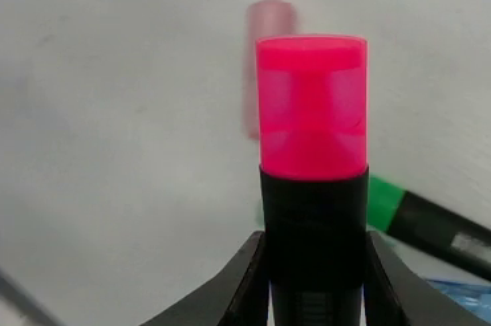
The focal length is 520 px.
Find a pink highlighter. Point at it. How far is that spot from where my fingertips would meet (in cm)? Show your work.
Where the fingertips would meet: at (317, 232), depth: about 14.9 cm
Pink highlighter: at (313, 76), depth: about 11.6 cm
Forward = object depth - fingertip depth = 11.6 - 14.9 = -3.3 cm
Right of the fingertips: about -0.1 cm
Down from the fingertips: about -3.9 cm
Straight-line distance = sqrt(forward^2 + right^2 + down^2) = sqrt((-3.3)^2 + (-0.1)^2 + (-3.9)^2) = 5.1 cm
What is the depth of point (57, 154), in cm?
35.2
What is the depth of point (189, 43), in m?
0.34
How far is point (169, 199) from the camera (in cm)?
32.9
